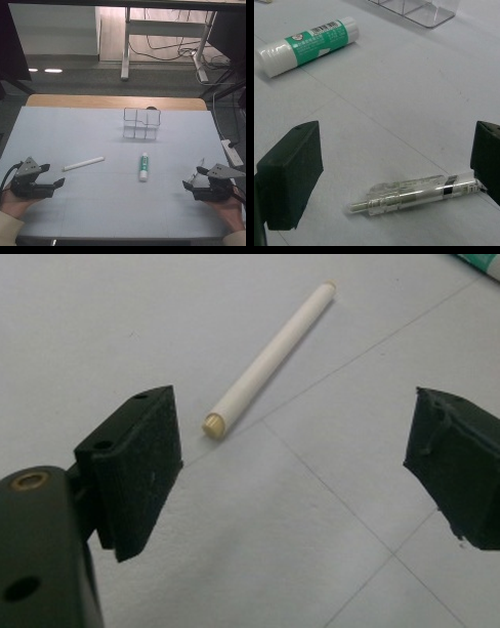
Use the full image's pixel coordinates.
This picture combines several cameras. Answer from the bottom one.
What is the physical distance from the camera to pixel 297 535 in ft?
0.490

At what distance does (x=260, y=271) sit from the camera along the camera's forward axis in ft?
0.830

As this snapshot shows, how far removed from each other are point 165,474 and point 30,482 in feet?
0.108

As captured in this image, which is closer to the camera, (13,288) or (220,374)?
(220,374)

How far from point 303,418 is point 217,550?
0.082 m

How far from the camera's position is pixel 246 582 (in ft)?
0.454

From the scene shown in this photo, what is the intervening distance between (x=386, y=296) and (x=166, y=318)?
0.520ft

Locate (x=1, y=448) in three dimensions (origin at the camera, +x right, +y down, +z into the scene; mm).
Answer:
(-120, 3, 170)

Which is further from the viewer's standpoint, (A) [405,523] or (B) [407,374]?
(B) [407,374]

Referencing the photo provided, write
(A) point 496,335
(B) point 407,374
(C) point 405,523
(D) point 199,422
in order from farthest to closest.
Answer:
1. (A) point 496,335
2. (B) point 407,374
3. (D) point 199,422
4. (C) point 405,523

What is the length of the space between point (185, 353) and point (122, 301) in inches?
2.61

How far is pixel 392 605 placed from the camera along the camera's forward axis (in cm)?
13.4

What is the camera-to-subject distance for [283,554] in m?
0.145

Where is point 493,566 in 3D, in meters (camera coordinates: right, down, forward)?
(0.108, 0.056, 0.142)

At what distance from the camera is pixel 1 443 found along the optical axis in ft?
0.561

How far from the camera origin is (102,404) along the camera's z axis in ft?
0.608

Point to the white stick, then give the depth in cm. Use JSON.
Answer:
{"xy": [269, 357], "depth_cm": 19.6}

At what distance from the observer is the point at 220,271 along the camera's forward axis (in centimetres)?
25.2
